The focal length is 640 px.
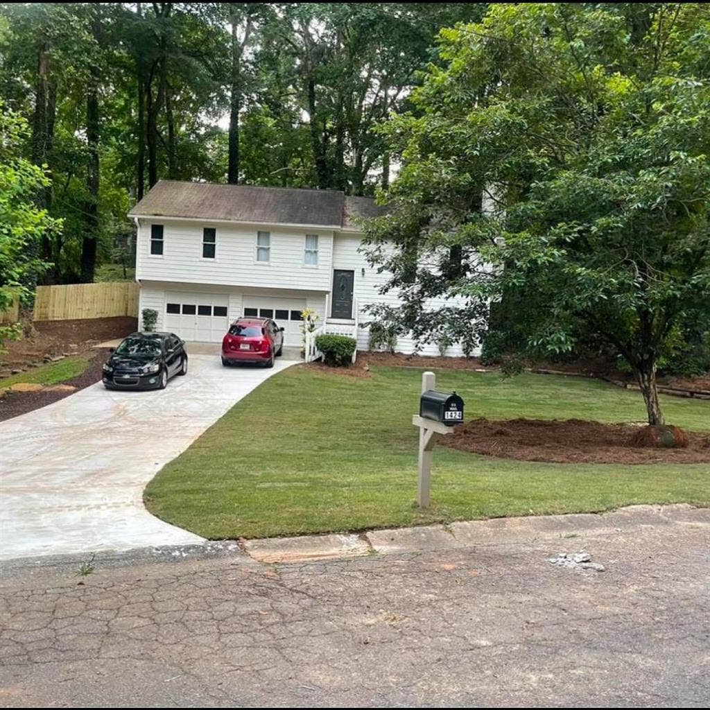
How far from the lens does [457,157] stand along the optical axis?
1145 cm

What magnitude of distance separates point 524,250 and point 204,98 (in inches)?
1207

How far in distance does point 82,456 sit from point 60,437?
2.32 meters

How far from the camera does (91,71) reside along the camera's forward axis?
3041 cm

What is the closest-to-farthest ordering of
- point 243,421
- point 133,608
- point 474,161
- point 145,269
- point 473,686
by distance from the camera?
point 473,686 → point 133,608 → point 474,161 → point 243,421 → point 145,269

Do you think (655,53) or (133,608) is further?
(655,53)

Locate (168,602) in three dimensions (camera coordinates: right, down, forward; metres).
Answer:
(-1.22, 1.62, 4.19)

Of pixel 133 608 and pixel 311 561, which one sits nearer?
pixel 133 608

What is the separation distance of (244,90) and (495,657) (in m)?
36.6

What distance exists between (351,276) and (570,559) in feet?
79.9

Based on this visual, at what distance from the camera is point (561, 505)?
632 cm

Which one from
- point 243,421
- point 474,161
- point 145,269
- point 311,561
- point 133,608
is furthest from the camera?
point 145,269

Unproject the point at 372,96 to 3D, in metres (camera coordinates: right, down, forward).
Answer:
(1.01, -14.72, 36.50)

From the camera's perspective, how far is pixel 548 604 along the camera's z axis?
419 cm

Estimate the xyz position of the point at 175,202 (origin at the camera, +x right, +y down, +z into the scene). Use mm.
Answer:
(-8066, -6854, 28703)

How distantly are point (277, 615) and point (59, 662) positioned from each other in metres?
1.24

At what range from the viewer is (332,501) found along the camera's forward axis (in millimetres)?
6430

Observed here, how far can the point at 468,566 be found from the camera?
4.86m

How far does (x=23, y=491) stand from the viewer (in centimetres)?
775

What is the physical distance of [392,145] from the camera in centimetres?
1290

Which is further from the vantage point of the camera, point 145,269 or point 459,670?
point 145,269

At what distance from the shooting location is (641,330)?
1174 cm

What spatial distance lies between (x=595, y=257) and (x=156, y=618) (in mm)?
8151
